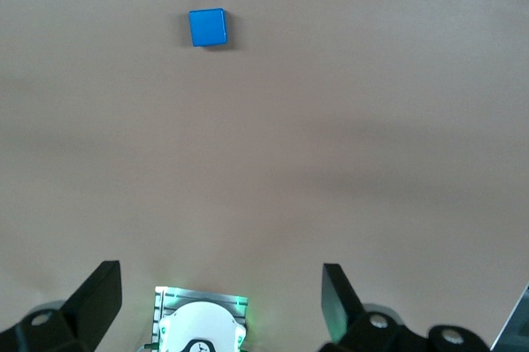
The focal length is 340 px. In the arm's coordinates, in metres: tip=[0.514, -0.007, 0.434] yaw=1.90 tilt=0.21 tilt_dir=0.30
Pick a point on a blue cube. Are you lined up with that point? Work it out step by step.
Blue cube: at (207, 23)
Going straight down, the gripper lands at: (240, 99)
Gap right in the image: about -0.044 m
Gap up in the image: about 0.121 m
Image right, in the arm's axes = (cos(yaw), sin(yaw)) = (cos(1.90), sin(1.90)) = (-0.323, 0.946)
Image up, in the arm's axes = (-sin(yaw), cos(yaw)) = (-0.946, -0.323)
Move = gap right * image right + gap up * image up = -0.044 * (-0.323, 0.946) + 0.121 * (-0.946, -0.323) = (-0.100, -0.081) m
New position = tip + move = (0.514, -0.007) + (-0.100, -0.081) = (0.414, -0.088) m
Distance to move = sqrt((-0.100)^2 + (-0.081)^2) = 0.129 m
Lined up (within 0.02 m)? 0.129 >= 0.02, so no
